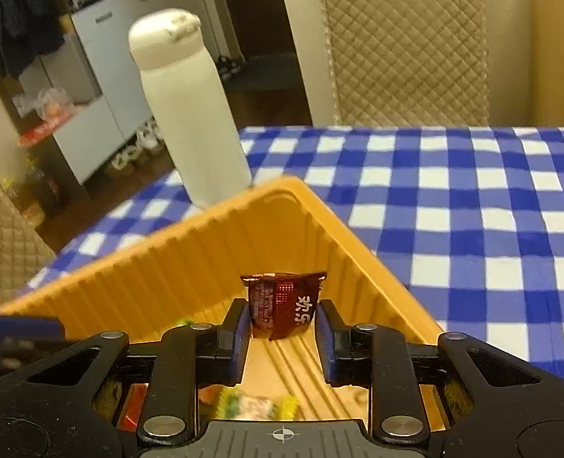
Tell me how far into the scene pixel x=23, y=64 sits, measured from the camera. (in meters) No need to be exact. 1.65 m
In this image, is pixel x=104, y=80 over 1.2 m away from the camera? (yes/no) yes
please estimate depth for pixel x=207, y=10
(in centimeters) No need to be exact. 267 cm
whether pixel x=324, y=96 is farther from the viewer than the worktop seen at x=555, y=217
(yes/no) yes
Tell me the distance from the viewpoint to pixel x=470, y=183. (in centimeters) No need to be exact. 33 cm
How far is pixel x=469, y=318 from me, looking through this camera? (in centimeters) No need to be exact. 24 cm
